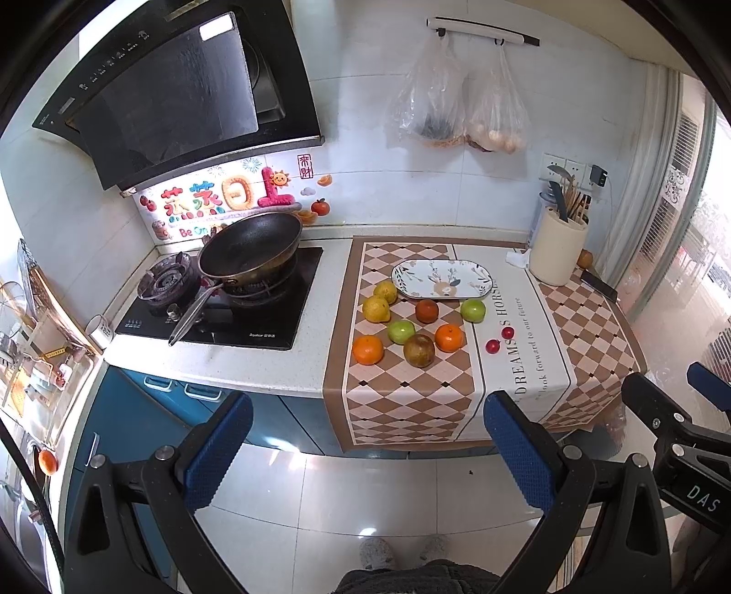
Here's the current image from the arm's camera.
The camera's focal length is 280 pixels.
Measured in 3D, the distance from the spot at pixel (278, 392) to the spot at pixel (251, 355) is 0.116 metres.
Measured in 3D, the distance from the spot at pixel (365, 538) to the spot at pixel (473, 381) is 0.901 metres.
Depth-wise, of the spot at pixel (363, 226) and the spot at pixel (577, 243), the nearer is the spot at pixel (577, 243).
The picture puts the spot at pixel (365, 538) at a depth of 0.879 metres.
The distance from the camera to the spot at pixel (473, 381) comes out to 0.544 metres.
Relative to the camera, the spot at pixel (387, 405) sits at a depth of 0.560 metres.
